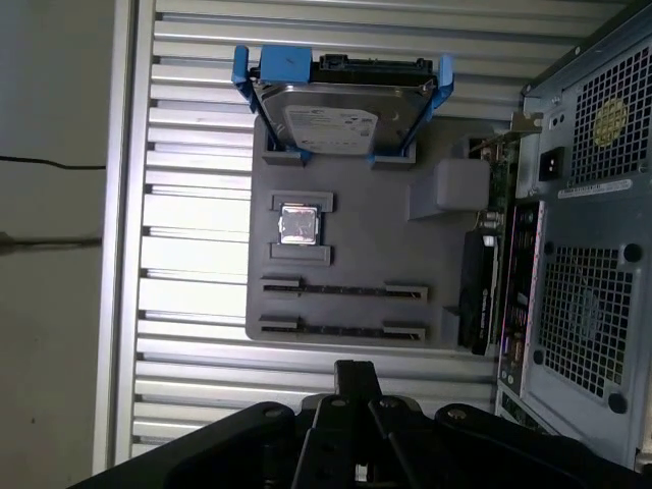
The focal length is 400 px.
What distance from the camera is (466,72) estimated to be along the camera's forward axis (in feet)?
1.20

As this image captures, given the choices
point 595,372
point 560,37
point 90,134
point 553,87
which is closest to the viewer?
point 595,372

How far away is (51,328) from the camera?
121.7cm

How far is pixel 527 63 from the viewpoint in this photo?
0.36 metres

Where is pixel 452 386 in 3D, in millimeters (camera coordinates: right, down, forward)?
(117, 127, 372)

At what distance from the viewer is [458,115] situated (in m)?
0.36

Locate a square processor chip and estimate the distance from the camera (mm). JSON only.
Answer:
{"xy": [301, 224], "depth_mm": 351}

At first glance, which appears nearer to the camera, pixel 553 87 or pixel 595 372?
pixel 595 372

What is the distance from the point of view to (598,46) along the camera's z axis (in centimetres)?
26.0

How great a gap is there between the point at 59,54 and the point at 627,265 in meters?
1.50

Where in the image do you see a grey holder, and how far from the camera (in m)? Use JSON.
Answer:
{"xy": [367, 204], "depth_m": 0.360}

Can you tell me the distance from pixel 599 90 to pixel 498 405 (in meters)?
0.27

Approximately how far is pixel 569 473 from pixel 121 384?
391mm

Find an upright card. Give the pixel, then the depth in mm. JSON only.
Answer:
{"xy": [478, 296], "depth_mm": 293}

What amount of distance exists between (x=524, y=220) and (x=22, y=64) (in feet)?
4.87

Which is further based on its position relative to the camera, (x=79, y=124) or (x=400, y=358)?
(x=79, y=124)

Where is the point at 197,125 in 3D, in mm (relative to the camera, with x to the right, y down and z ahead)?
(-120, -114, 370)

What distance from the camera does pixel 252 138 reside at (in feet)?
1.21

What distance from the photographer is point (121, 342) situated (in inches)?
14.78

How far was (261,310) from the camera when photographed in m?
0.36
